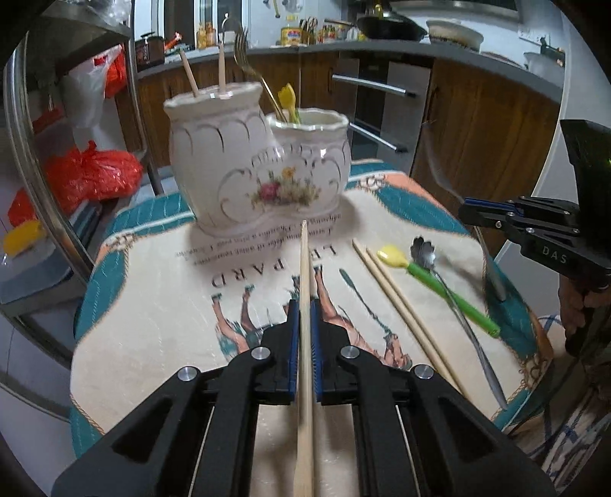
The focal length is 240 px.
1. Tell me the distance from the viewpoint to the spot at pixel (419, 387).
I'd estimate 5.7 cm.
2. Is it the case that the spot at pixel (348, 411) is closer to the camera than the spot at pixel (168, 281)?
Yes
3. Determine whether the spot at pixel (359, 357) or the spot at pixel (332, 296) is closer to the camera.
The spot at pixel (359, 357) is the nearer one.
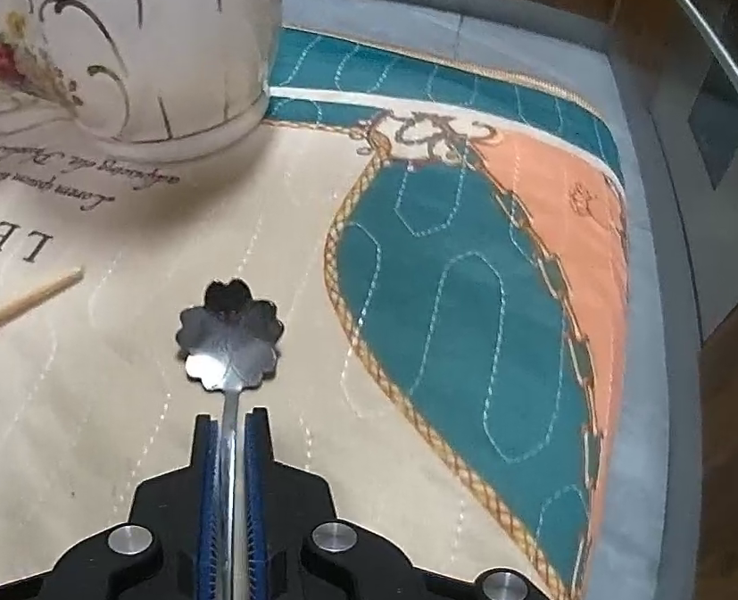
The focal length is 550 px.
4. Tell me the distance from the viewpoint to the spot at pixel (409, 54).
I'd estimate 23.7 cm.
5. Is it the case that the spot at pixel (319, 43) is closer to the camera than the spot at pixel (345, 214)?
No
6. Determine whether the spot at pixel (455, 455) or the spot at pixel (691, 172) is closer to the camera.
The spot at pixel (455, 455) is the nearer one.
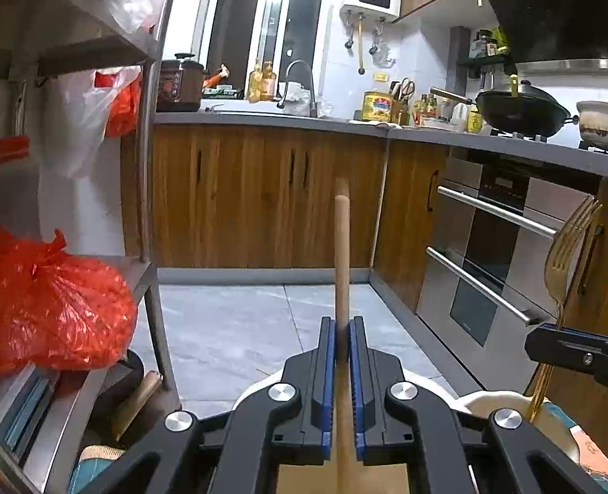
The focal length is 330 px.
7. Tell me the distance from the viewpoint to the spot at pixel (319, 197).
I'd estimate 146.3 cm.
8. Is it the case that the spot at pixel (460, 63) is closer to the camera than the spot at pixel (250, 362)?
No
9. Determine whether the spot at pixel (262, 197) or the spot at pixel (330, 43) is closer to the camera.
The spot at pixel (262, 197) is the nearer one.
